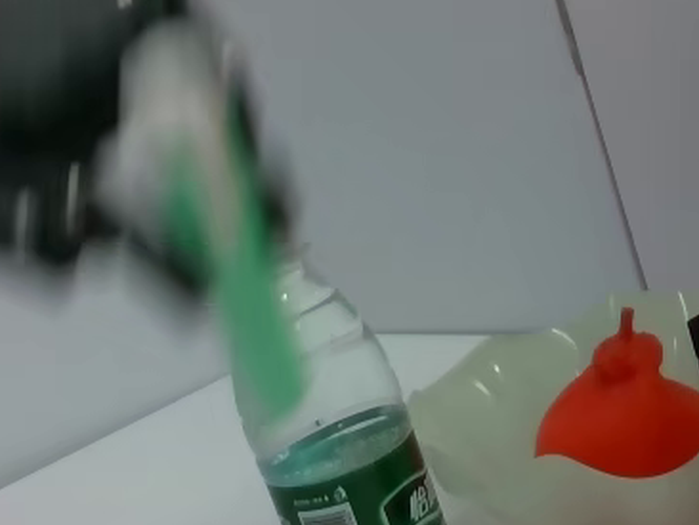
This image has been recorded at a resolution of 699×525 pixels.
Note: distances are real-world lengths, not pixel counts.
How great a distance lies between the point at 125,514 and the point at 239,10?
1.400ft

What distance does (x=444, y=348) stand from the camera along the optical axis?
0.855m

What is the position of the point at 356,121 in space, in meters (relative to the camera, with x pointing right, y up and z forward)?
(0.005, 0.106, 0.882)

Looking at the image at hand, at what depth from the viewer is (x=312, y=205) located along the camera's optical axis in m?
0.978

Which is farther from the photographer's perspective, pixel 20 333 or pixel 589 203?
pixel 20 333

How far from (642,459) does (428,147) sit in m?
0.416

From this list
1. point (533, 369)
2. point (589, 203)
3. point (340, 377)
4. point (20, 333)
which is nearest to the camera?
point (340, 377)

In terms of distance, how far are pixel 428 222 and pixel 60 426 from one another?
0.350 m

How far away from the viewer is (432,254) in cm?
86.9

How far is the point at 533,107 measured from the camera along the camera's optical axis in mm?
728

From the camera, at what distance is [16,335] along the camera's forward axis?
3.048 ft

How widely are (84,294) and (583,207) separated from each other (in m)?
0.436

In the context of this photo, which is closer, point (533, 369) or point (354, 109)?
point (533, 369)

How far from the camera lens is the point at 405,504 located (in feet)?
1.362

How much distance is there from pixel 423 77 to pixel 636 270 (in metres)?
0.203

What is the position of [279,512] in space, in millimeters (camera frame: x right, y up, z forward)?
(-26, -94, 427)

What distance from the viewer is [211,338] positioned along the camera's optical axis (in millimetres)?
1014

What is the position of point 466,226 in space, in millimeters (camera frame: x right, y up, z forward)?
(83, 26, 823)

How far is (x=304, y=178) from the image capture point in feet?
3.178

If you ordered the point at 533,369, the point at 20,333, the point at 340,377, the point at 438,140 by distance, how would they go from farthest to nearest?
the point at 20,333 → the point at 438,140 → the point at 533,369 → the point at 340,377

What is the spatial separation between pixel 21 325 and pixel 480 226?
38.2cm

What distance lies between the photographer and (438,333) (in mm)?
901

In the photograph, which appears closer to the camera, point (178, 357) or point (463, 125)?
point (463, 125)
